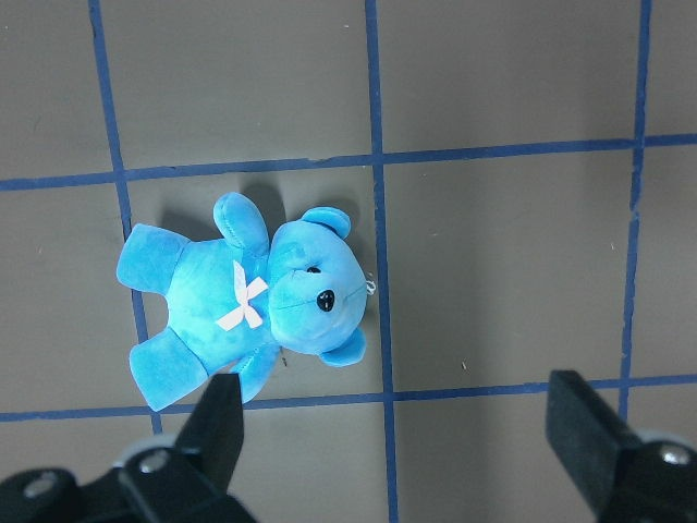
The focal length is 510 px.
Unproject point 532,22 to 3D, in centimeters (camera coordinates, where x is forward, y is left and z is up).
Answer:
(43.9, -15.1, 20.5)

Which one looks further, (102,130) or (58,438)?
(58,438)

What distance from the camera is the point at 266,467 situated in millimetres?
534

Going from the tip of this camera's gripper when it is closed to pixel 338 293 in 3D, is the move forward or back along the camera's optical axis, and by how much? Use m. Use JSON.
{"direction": "forward", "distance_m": 0.258}

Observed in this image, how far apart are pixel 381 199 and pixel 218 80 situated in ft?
0.589

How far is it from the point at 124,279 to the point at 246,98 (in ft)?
0.619

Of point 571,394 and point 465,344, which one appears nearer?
point 571,394

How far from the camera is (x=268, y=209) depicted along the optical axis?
18.62 inches

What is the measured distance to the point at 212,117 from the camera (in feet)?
1.494

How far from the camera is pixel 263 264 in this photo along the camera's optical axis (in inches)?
17.21

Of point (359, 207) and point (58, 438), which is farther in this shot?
point (58, 438)

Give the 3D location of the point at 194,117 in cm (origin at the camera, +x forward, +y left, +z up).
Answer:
(45.5, 14.6, 12.8)

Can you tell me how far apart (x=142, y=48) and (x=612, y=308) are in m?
0.498

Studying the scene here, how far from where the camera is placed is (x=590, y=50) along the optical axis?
44.5 centimetres

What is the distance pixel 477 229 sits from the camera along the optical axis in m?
0.479

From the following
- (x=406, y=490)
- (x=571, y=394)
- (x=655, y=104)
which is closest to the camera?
(x=571, y=394)

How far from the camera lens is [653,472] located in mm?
94

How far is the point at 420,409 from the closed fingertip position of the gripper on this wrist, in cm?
38.2

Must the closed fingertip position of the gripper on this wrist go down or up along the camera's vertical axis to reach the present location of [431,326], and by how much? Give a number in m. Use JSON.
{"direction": "down", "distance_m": 0.027}

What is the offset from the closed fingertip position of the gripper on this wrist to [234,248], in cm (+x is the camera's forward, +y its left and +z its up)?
(27.7, 11.6, 4.8)

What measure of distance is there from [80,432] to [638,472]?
0.561 meters

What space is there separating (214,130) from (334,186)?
11.9 centimetres

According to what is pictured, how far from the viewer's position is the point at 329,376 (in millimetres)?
511

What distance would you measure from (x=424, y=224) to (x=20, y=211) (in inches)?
14.84

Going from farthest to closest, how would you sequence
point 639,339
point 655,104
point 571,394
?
point 639,339, point 655,104, point 571,394

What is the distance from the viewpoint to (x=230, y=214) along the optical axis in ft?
1.349

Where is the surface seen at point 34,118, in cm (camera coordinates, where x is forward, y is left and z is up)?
(45.5, 29.0, 12.7)
